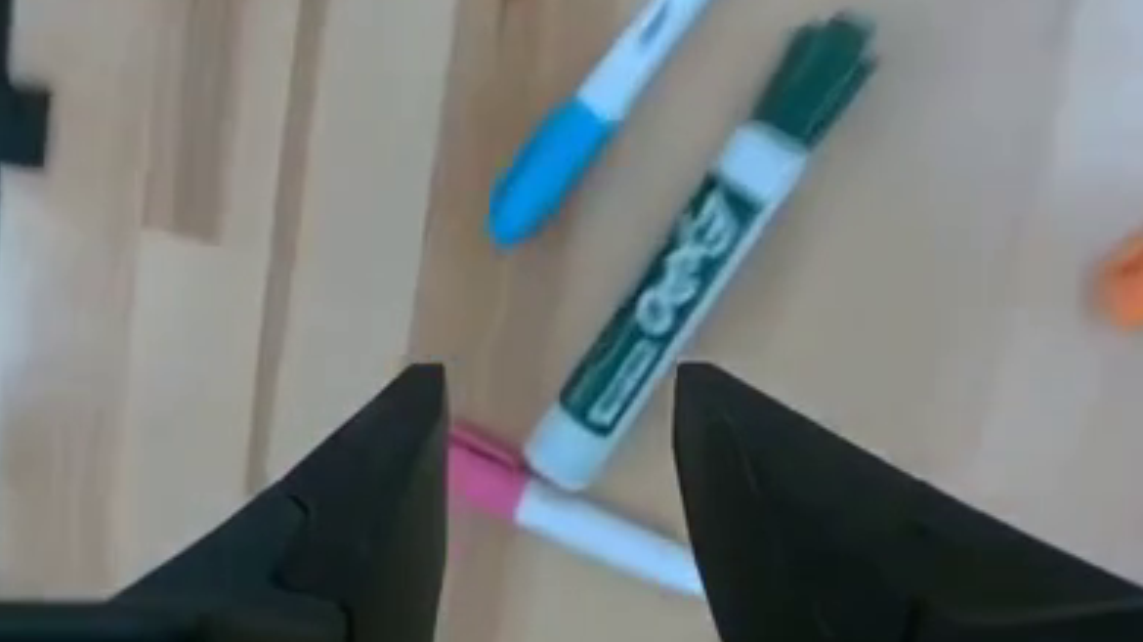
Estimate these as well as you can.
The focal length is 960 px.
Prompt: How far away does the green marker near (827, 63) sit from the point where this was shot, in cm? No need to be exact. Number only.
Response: 20

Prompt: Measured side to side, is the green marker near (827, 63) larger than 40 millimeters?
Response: no

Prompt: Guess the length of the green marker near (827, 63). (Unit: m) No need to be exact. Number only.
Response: 0.12

